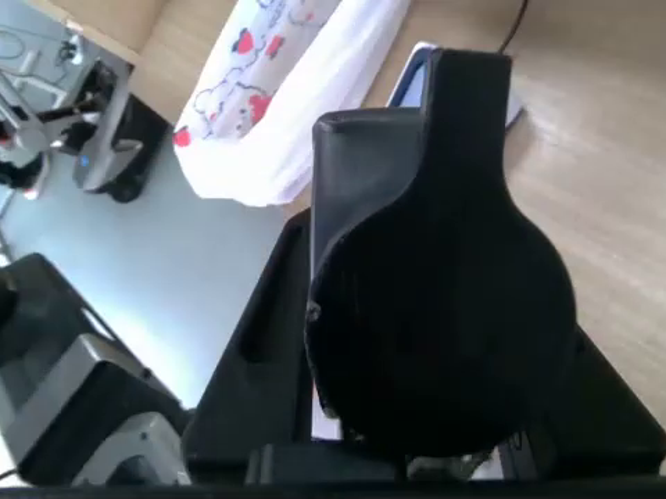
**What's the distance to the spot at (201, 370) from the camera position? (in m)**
1.53 m

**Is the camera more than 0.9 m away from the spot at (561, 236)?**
no

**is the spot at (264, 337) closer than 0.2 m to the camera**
yes

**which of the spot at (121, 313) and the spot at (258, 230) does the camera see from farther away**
the spot at (121, 313)

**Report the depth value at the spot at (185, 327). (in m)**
1.62 m

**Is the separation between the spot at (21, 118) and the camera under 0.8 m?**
no

